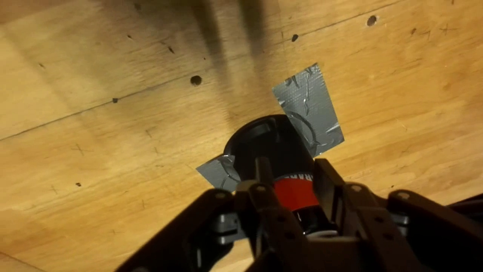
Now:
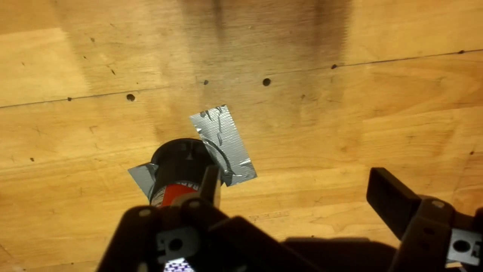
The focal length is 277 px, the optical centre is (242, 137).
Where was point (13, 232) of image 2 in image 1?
[71, 262]
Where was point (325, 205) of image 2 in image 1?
[412, 153]
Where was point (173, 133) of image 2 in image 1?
[250, 114]
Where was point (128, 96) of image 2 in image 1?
[193, 80]
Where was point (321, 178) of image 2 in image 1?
[414, 125]
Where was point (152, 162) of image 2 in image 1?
[226, 153]
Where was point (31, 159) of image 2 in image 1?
[78, 184]
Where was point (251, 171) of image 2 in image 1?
[338, 136]
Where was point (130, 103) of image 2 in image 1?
[196, 88]
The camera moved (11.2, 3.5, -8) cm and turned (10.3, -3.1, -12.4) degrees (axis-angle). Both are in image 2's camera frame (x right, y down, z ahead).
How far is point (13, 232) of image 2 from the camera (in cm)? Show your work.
Same point in image 1: (71, 262)
Lens distortion: small
With the camera's turn undone = (71, 262) rotated by (-10.3, 3.1, 12.4) degrees = (48, 279)
Shift in y = 279 - 232 = 47 px
Pixels from centre = 279 - 137 = 142 px
Depth = (focal length × move down - pixels from centre × move ahead) / shift = (277 × 3.5 - 142 × (-8)) / 47 = (969.5 - (-1136)) / 47 = 2105.5 / 47 = 44.8 cm
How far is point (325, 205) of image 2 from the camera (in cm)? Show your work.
Same point in image 1: (412, 153)
Lens distortion: small
With the camera's turn undone = (412, 153) rotated by (-10.3, 3.1, 12.4) degrees = (427, 246)
Shift in x = 427 - 325 = 102 px
Pixels from centre = 427 - 242 = 185 px
Depth = (focal length × move right - pixels from centre × move ahead) / shift = (277 × 11.2 - 185 × (-8)) / 102 = (3102.4 - (-1480)) / 102 = 4582.4 / 102 = 44.9 cm
